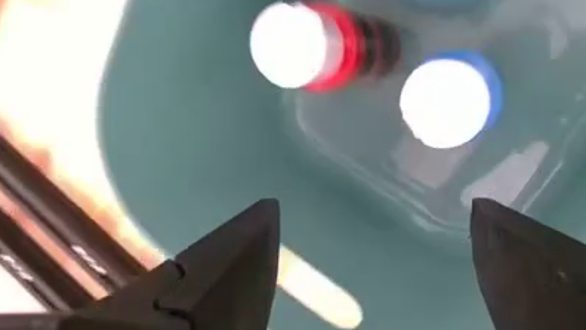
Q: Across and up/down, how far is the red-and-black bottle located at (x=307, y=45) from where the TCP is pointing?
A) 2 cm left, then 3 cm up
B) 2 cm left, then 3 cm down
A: A
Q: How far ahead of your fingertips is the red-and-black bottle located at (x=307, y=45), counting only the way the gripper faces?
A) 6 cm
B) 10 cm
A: A
